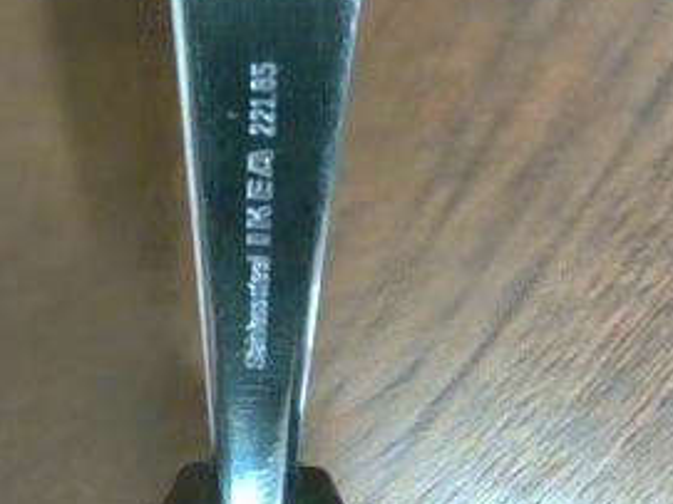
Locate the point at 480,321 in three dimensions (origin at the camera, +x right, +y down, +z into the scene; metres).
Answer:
(0.017, 0.008, 0.099)

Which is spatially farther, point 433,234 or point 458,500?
point 458,500

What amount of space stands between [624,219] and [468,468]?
0.041m

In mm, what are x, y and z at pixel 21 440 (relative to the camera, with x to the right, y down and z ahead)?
(-47, 28, 116)

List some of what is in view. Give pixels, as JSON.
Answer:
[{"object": "stamped handle", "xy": [261, 137]}]

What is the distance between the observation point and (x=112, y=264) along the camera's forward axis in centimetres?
9.8

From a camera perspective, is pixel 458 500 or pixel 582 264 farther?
pixel 458 500

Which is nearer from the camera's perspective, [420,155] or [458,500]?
[420,155]

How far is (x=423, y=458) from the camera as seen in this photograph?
0.111 metres

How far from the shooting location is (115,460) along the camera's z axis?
0.117 m

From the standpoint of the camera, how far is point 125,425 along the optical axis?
0.370ft

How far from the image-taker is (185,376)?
0.351 ft

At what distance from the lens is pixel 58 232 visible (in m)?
0.096

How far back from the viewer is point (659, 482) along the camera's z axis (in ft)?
0.363

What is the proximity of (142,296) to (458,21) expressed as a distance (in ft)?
0.166

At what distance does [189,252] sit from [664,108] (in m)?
0.054

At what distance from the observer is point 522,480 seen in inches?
4.41
